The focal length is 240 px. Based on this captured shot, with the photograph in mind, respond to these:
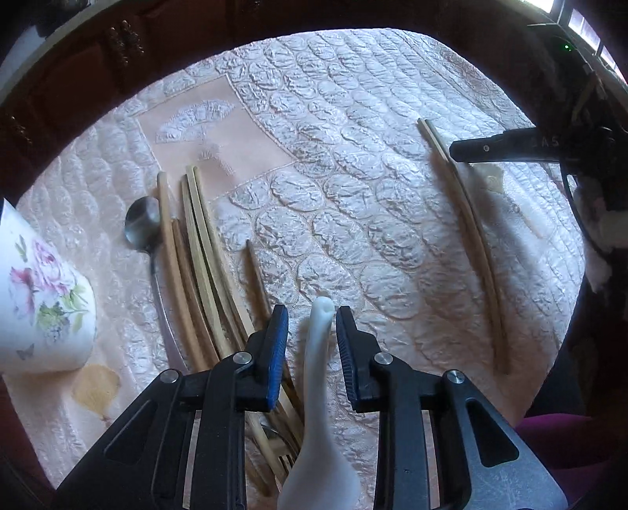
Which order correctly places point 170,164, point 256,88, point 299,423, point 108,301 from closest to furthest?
point 299,423
point 108,301
point 170,164
point 256,88

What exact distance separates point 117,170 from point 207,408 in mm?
218

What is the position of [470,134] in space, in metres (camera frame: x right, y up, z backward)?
(0.183, 0.140, -0.207)

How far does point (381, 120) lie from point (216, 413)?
0.836ft

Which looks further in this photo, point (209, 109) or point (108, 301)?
point (209, 109)

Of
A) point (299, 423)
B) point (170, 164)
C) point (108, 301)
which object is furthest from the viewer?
point (170, 164)

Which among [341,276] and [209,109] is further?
[209,109]

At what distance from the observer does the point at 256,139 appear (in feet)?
0.610

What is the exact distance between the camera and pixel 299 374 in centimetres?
12.2

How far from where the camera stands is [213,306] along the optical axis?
0.131 m

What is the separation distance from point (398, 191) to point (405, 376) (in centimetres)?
13.9

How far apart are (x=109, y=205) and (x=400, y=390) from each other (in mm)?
245

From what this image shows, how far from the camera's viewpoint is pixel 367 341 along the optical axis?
0.300ft

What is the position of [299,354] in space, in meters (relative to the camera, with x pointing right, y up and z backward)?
(-0.006, -0.054, -0.127)

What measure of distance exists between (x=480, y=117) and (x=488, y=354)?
288mm

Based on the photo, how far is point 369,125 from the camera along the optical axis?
203 mm

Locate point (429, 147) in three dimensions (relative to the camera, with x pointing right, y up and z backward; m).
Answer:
(0.112, 0.103, -0.193)

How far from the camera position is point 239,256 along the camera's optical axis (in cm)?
14.9

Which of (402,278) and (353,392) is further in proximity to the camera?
(402,278)

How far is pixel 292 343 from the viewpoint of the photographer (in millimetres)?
129

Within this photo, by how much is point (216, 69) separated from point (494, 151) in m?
0.261

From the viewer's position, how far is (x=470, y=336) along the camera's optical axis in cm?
12.7

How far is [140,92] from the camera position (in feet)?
0.517
